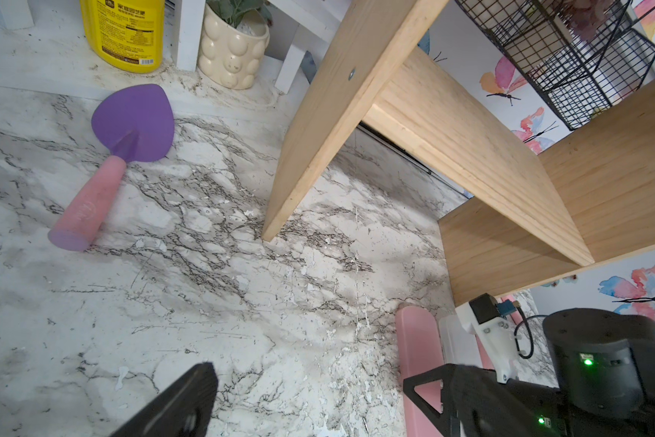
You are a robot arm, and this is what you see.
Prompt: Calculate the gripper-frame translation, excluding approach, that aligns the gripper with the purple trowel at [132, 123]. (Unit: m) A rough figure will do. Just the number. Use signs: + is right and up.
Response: [-0.23, +0.06]

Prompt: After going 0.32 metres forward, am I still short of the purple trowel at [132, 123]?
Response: no

